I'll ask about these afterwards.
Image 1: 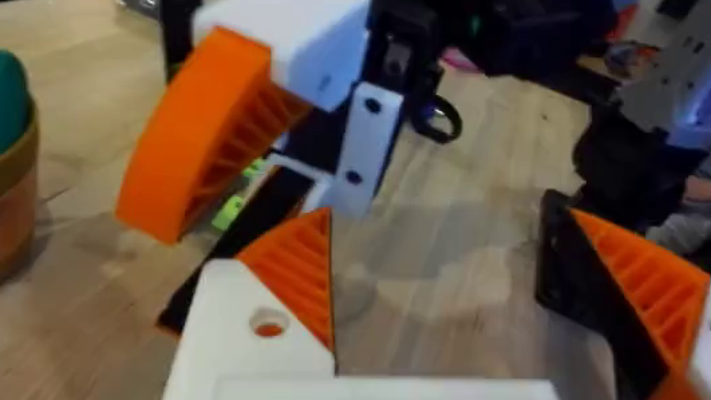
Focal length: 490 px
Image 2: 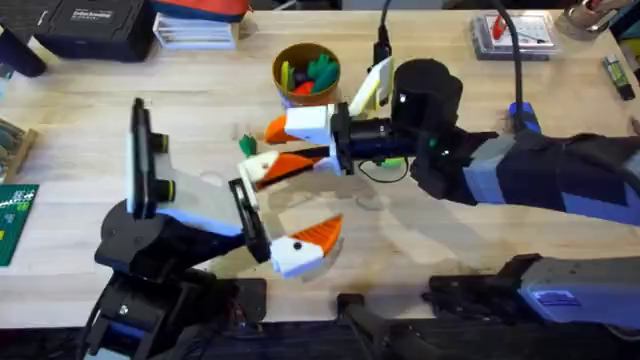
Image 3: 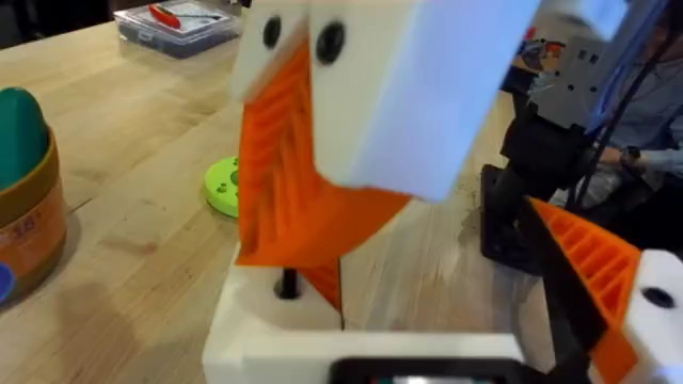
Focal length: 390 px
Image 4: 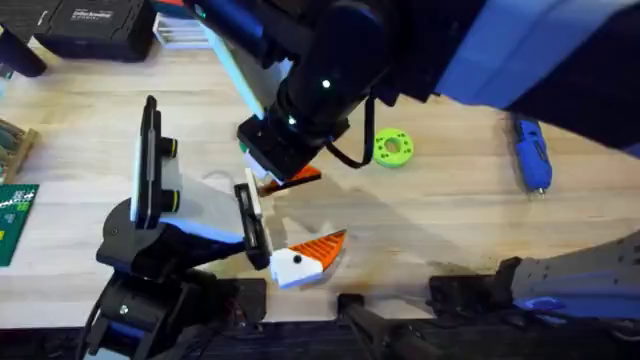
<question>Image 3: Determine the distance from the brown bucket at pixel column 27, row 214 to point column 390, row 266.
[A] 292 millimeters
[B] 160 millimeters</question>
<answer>A</answer>
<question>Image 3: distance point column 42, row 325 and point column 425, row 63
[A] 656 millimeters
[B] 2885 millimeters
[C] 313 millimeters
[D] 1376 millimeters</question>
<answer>C</answer>
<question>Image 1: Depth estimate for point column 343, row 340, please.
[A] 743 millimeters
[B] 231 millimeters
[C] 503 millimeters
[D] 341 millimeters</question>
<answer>D</answer>
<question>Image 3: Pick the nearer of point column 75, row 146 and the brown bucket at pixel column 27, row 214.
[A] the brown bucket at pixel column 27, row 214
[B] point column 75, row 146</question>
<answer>A</answer>
